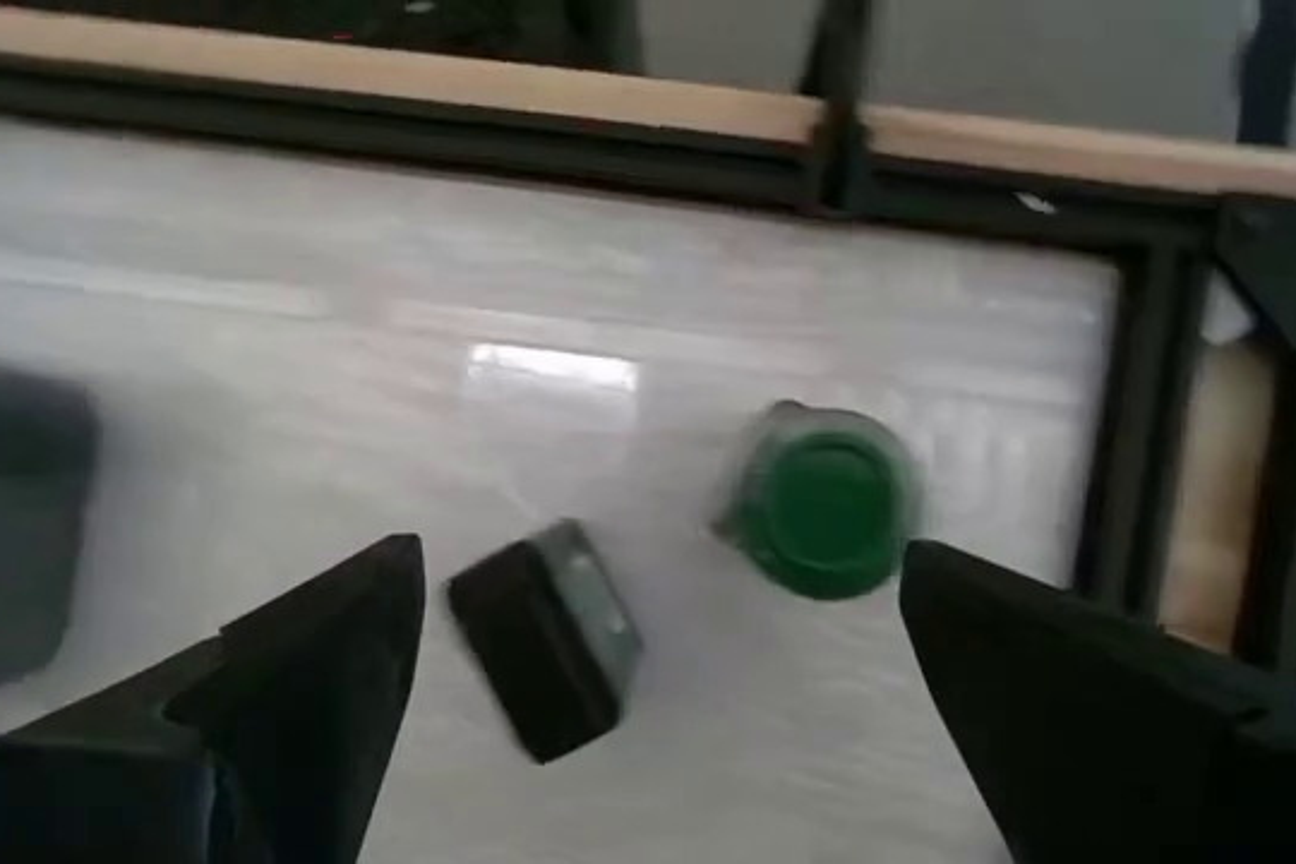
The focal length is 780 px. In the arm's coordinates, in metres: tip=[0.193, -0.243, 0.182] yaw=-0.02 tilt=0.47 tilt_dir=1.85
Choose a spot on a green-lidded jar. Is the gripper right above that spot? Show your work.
Green-lidded jar: pixel (819, 502)
Going straight down, the gripper lands at: (698, 528)
Offset right in the picture ≈ 0.031 m
Offset up in the picture ≈ 0.010 m
Picture right, in the arm's axes = (cos(yaw), sin(yaw)) = (cos(-0.02), sin(-0.02)) = (1.000, -0.020)
Picture up, in the arm's axes = (-sin(yaw), cos(yaw)) = (0.020, 1.000)
Move = offset right × picture right + offset up × picture up = 0.031 × (1.000, -0.020) + 0.010 × (0.020, 1.000) = (0.031, 0.009) m
Target = tip + move = (0.193, -0.243) + (0.031, 0.009) = (0.224, -0.234) m
Distance to move = √(0.031² + 0.009²) = 0.032 m
Lined up (within 0.02 m)? 0.032 ≥ 0.02, so no
